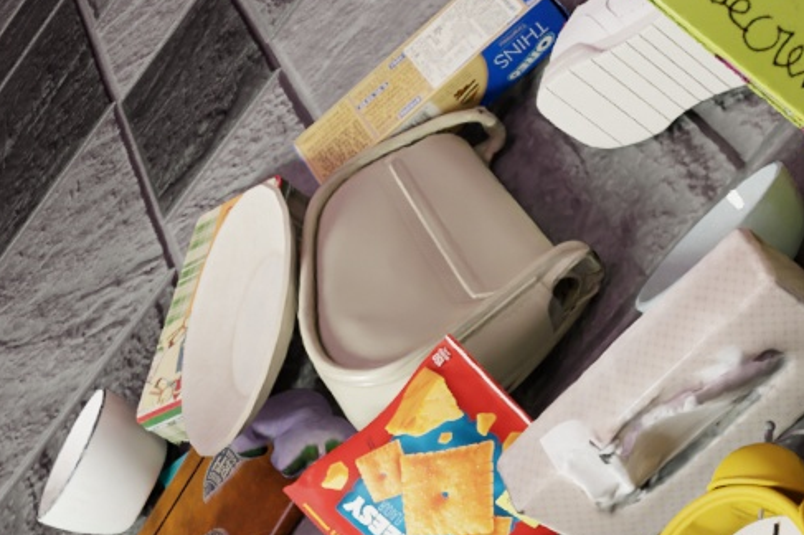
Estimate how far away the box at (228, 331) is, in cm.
117.9
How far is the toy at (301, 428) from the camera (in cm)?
104.0
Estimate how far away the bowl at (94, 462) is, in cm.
119.6
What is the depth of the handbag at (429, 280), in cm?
97.8
